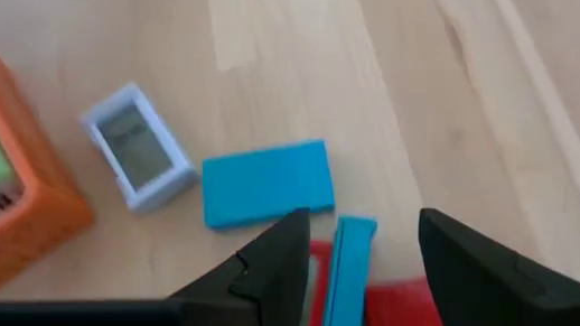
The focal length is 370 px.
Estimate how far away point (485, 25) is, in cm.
22.0
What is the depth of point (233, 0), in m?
0.23
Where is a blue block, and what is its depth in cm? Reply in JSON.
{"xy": [265, 182], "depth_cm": 17.4}
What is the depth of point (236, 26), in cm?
22.4
